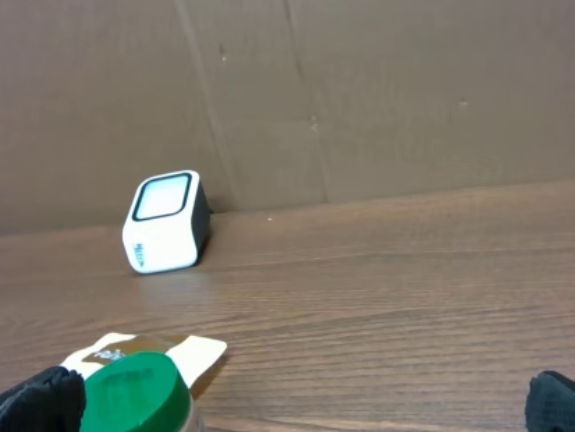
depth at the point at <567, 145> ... 54.3 cm
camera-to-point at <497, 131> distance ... 56.0 cm
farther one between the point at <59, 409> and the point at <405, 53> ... the point at <405, 53>
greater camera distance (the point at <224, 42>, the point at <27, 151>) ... the point at <27, 151>
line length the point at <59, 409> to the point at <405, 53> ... 55.2 cm
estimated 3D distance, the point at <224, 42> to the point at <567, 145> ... 45.7 cm
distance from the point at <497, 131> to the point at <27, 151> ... 74.4 cm
